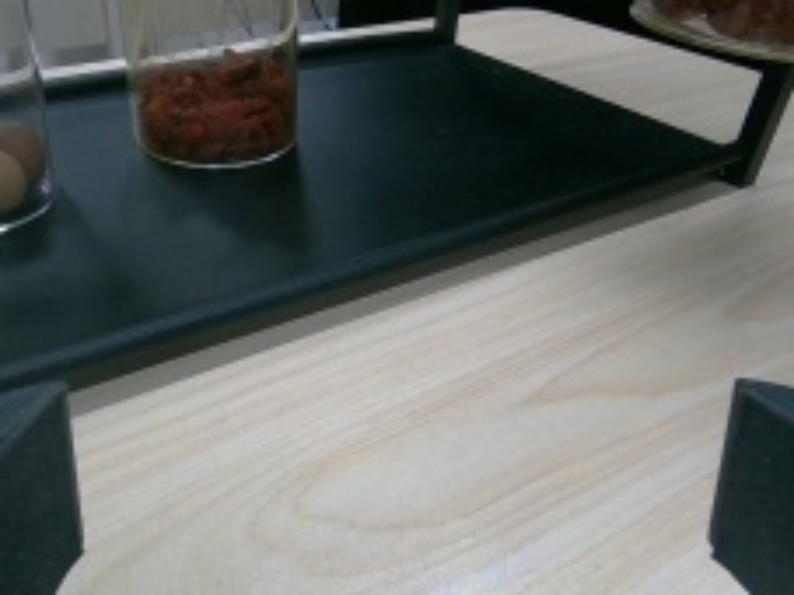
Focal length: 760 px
Which way, left or right, would the shorter jar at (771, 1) travel in the picture if someone kicked it straight away from the red crumbly content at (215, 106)?
A) left
B) right
-> B)
To set a cup at the far left of the pair in the image, next to which object should it go, the shorter jar or the red crumbly content?
A) the red crumbly content
B) the shorter jar
-> A)
